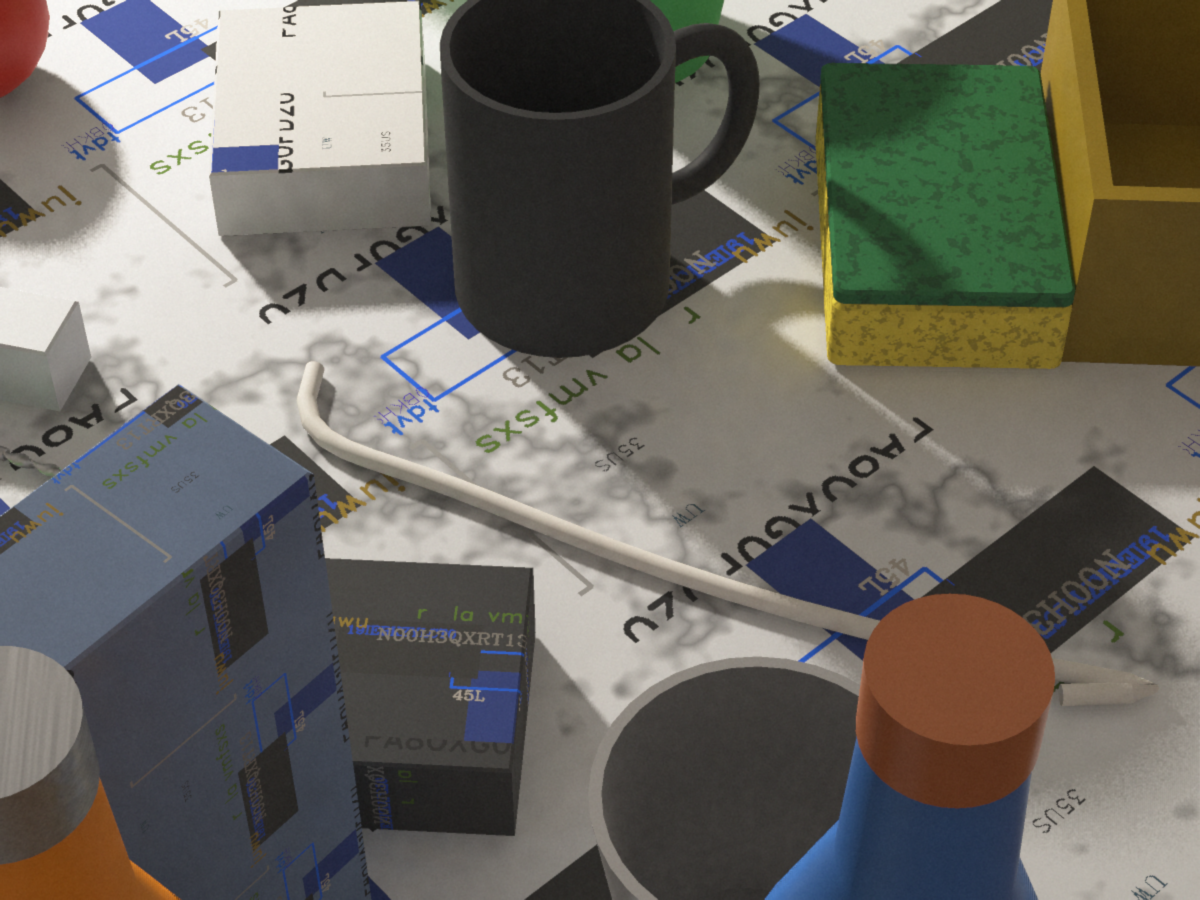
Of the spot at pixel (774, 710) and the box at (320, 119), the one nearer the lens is the spot at pixel (774, 710).
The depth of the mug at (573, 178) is 0.69 metres.
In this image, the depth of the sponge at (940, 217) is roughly 0.74 metres.
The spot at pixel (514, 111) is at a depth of 0.68 metres.
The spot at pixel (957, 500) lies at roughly 0.71 metres from the camera.
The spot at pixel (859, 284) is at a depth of 0.72 metres.
